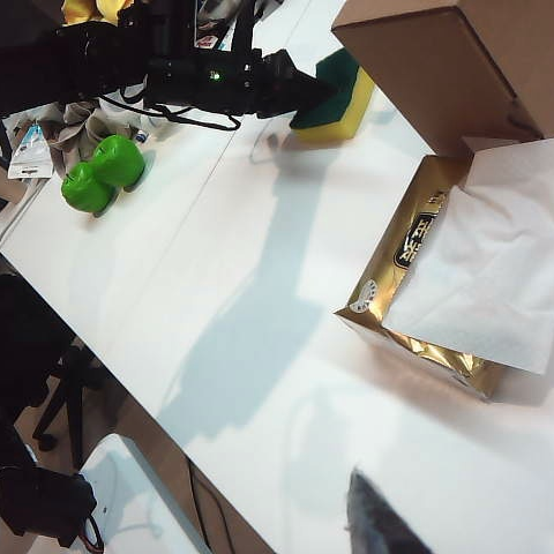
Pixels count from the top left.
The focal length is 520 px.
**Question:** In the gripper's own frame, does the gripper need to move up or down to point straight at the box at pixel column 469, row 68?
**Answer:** up

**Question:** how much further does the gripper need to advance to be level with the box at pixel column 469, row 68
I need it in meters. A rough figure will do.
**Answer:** roughly 0.23 meters

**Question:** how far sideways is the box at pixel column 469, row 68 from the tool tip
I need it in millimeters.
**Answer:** 131 millimeters right

